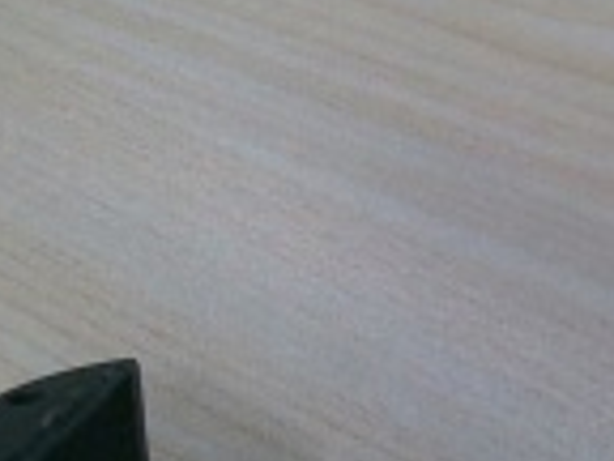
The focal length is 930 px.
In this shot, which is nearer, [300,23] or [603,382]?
[603,382]

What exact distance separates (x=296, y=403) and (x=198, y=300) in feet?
0.061

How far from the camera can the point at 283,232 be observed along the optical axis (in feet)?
0.395

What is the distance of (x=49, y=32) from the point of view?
0.146 metres

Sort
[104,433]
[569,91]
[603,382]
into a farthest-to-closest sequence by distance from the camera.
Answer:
[569,91]
[603,382]
[104,433]

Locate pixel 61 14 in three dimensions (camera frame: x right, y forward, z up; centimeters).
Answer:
(-3.4, 14.7, 3.0)

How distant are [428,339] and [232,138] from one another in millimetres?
40

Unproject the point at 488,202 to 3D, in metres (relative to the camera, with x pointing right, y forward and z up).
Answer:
(0.023, 0.118, 0.004)

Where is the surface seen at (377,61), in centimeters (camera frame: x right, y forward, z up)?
(1.0, 13.3, 2.3)

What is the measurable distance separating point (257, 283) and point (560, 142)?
0.043 metres

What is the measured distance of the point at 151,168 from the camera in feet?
0.424

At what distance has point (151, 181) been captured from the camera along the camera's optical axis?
0.128 m

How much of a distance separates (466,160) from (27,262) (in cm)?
5.6

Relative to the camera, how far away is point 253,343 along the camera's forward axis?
0.371 feet

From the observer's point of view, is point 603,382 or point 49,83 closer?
point 603,382

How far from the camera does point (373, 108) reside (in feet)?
0.422

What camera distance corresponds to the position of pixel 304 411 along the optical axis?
10.7 cm

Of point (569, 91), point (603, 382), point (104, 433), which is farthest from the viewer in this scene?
point (569, 91)

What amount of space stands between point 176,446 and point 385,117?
0.167 feet

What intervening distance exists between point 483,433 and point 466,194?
0.106 ft

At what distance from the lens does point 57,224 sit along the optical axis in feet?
0.417

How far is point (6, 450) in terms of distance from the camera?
0.071 meters
